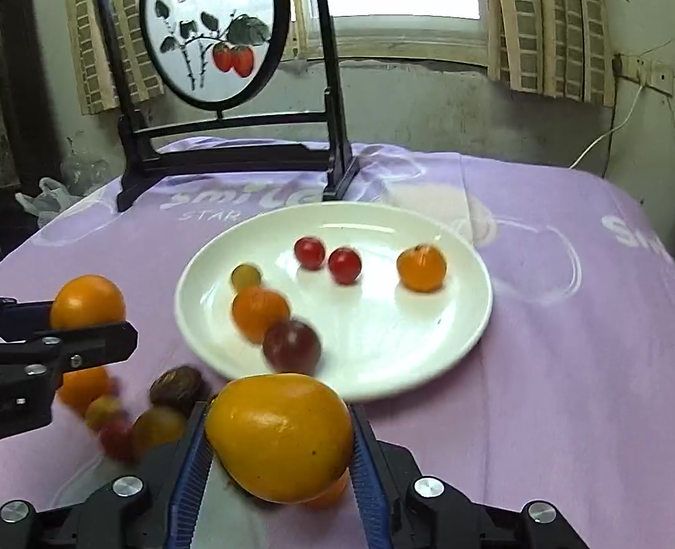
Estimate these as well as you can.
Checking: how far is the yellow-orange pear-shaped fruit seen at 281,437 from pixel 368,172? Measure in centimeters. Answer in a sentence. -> The distance is about 51.3 centimeters.
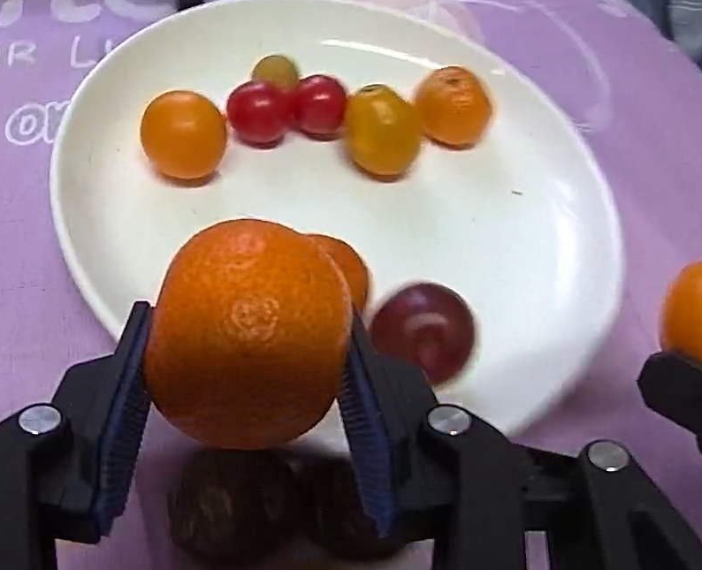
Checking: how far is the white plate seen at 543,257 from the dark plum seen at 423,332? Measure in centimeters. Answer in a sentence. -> The distance is about 10.7 centimeters.
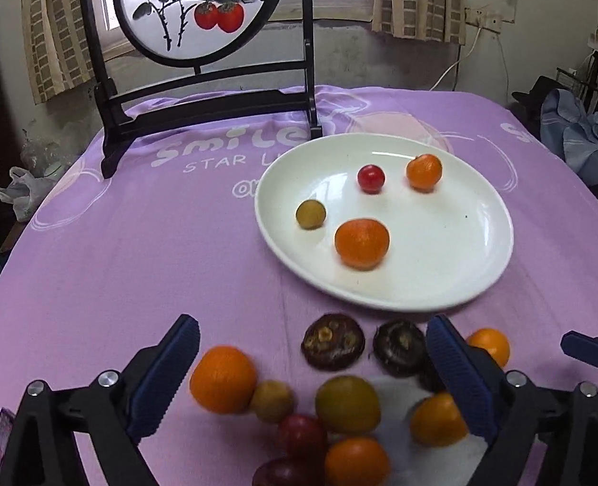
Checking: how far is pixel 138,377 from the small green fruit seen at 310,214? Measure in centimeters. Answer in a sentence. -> The distance is about 21.1 centimeters.
